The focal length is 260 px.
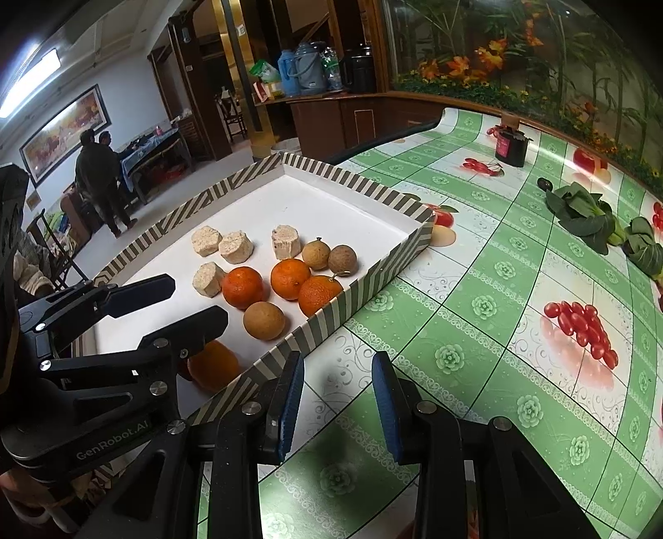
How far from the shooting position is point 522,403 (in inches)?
4.68

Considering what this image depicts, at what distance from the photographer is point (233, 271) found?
18.4 cm

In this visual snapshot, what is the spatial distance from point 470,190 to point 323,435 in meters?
0.308

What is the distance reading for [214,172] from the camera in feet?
8.698

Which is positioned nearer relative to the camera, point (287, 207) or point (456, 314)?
point (456, 314)

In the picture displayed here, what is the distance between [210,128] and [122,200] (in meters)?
1.604

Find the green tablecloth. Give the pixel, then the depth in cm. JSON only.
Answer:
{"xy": [476, 331], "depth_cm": 15.8}

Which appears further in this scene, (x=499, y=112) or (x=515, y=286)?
(x=499, y=112)

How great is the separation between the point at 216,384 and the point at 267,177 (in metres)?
0.267

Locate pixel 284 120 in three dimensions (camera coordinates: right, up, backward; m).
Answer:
(-0.386, 1.369, -1.648)

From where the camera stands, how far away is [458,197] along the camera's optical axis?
0.262m

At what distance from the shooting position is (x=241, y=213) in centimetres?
27.7

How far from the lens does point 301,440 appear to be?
0.130 m

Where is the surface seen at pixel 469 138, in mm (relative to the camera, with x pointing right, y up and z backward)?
(283, 325, -403)

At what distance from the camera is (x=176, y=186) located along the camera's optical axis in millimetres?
2689

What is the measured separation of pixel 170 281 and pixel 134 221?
3325 mm

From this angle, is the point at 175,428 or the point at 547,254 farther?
the point at 547,254

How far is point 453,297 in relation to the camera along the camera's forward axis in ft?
0.585
